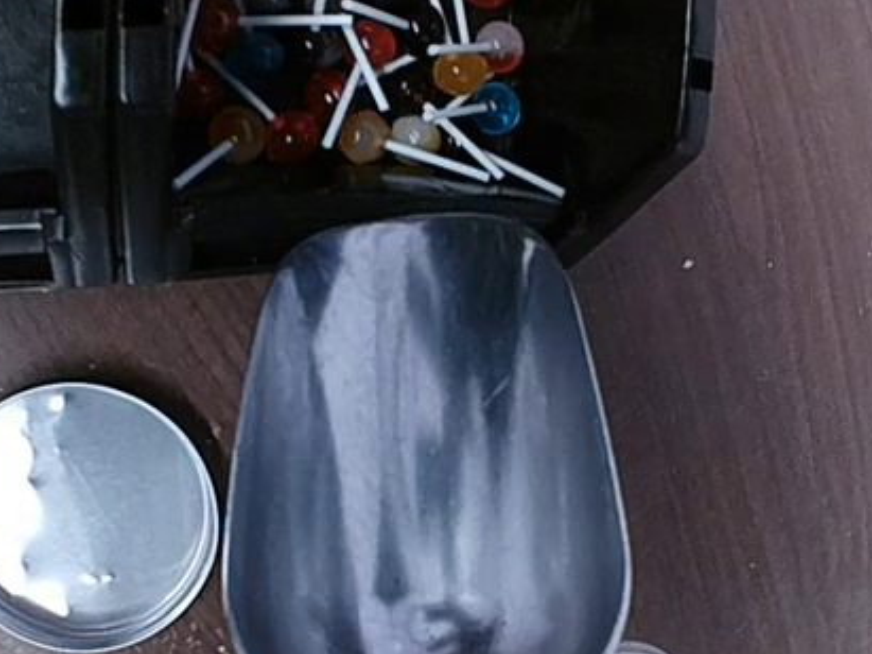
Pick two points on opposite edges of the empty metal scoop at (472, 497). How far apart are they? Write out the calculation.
True span ≈ 5.9 cm
Endpoints: (230, 497), (620, 497)
Apparent span = 620 - 230 = 390 px
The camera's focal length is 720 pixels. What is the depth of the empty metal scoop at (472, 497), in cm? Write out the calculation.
Distance = focal length × true span / apparent span = 720 × 5.9 / 390 = 10.9 cm
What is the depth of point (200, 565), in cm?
22.1
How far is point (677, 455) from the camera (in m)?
0.296
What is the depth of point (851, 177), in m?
0.312
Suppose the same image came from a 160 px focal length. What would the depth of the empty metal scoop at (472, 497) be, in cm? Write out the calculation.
Distance = focal length × true span / apparent span = 160 × 5.9 / 390 = 2.4 cm
